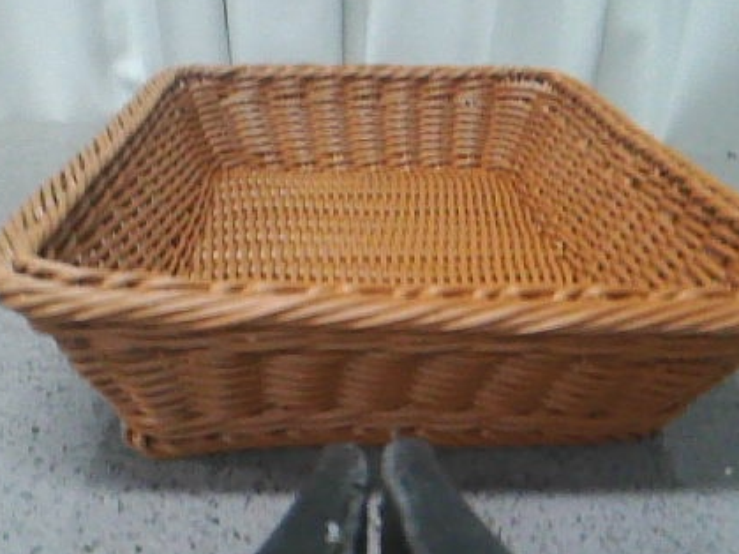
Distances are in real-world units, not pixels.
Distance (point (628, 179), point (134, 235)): 209 millimeters
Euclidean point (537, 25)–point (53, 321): 481 millimeters
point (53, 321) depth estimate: 221 millimeters
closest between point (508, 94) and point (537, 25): point (508, 94)
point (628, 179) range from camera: 378 millimeters
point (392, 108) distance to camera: 520 millimeters
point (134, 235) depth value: 335 millimeters
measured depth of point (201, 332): 226 millimeters
